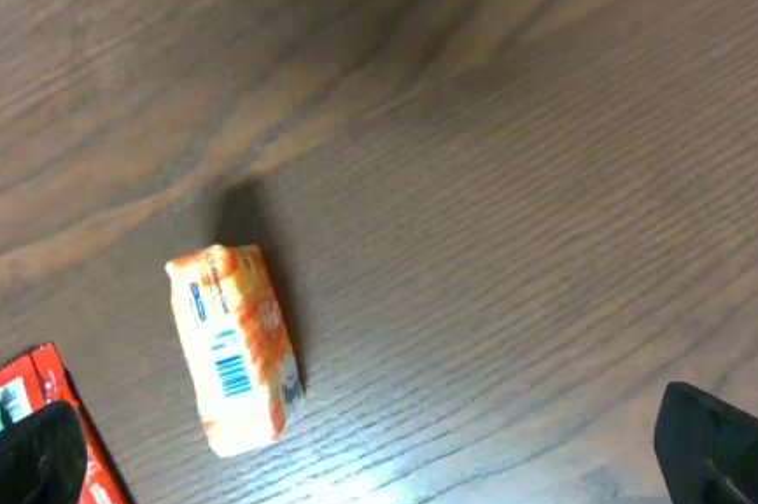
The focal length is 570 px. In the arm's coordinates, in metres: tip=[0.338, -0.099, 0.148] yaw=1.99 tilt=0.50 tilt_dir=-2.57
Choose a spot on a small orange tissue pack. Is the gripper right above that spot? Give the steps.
Small orange tissue pack: at (235, 342)
Spot straight below the gripper: (387, 337)
Offset right in the image ≈ -0.052 m
Offset up in the image ≈ 0.003 m
Image right, in the arm's axes = (cos(yaw), sin(yaw)) = (cos(1.99), sin(1.99)) = (-0.407, 0.913)
Image up, in the arm's axes = (-sin(yaw), cos(yaw)) = (-0.913, -0.407)
Move = offset right * image right + offset up * image up = -0.052 * (-0.407, 0.913) + 0.003 * (-0.913, -0.407) = (0.018, -0.049) m
New position = tip + move = (0.338, -0.099) + (0.018, -0.049) = (0.356, -0.148) m
Length of the move = sqrt(0.018^2 + (-0.049)^2) = 0.052 m
Lined up (within 0.02 m)? 0.052 >= 0.02, so no
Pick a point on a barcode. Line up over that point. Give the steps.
Barcode: at (9, 394)
Spot straight below the gripper: (387, 337)
Offset right in the image ≈ -0.175 m
Offset up in the image ≈ -0.030 m
Image right, in the arm's axes = (cos(yaw), sin(yaw)) = (cos(1.99), sin(1.99)) = (-0.407, 0.913)
Image up, in the arm's axes = (-sin(yaw), cos(yaw)) = (-0.913, -0.407)
Move = offset right * image right + offset up * image up = -0.175 * (-0.407, 0.913) + (-0.030) * (-0.913, -0.407) = (0.099, -0.148) m
New position = tip + move = (0.338, -0.099) + (0.099, -0.148) = (0.437, -0.247) m
Length of the move = sqrt(0.099^2 + (-0.148)^2) = 0.178 m
Lined up to begin with (within 0.02 m)? 0.178 >= 0.02, so no
